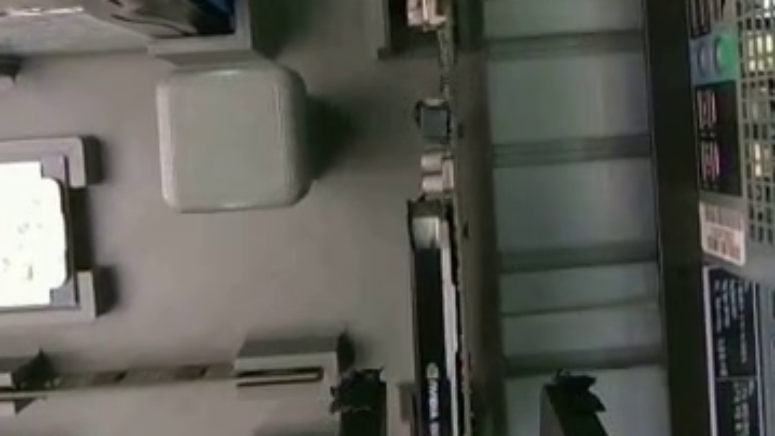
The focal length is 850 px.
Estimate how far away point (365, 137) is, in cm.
31.1
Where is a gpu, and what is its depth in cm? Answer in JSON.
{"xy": [437, 342], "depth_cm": 23.8}
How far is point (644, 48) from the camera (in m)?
0.303
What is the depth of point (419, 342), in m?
0.240
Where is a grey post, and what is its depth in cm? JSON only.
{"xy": [232, 134], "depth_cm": 16.9}
